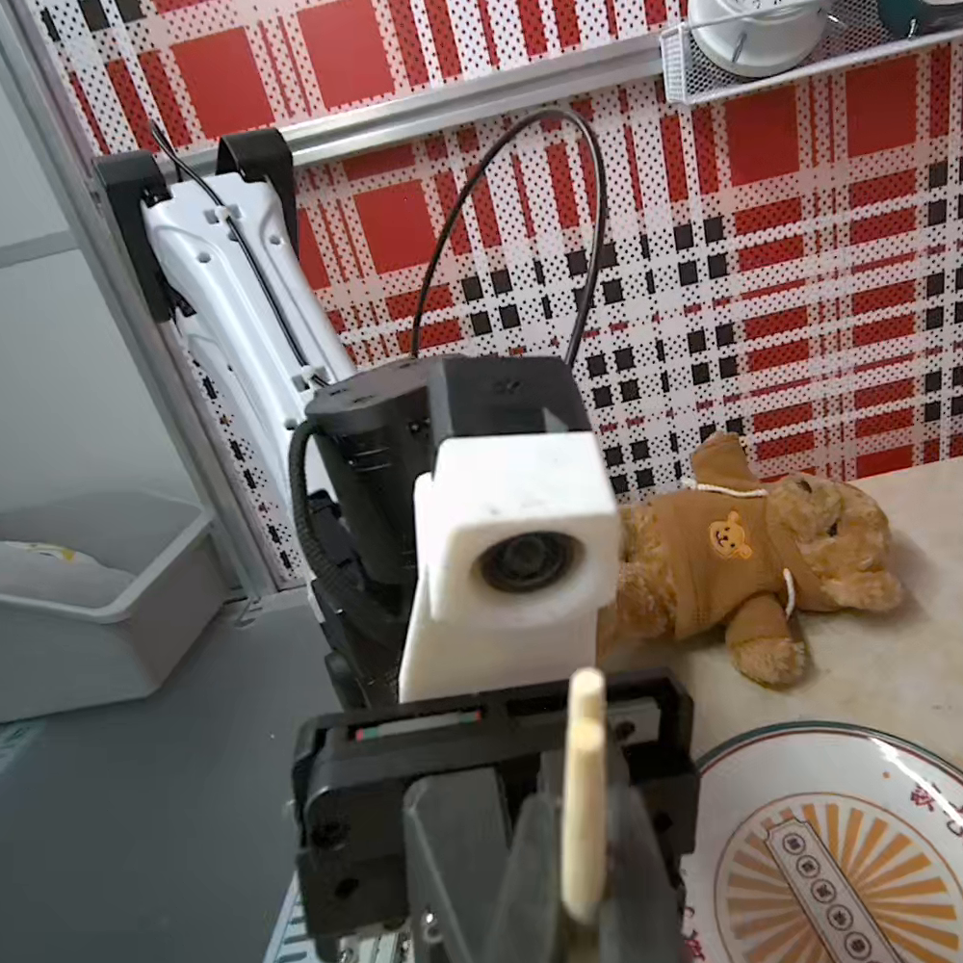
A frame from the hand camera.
Operator: Which side would I find the cream plate at (880,936) on relative to my fingers, left or right? Answer in a sentence.
Robot: It's right for the cream plate at (880,936).
Operator: you need to point at the cream plate at (880,936) - up or down in your camera picture? Tell me briefly.
Robot: Down, toward the cream plate at (880,936).
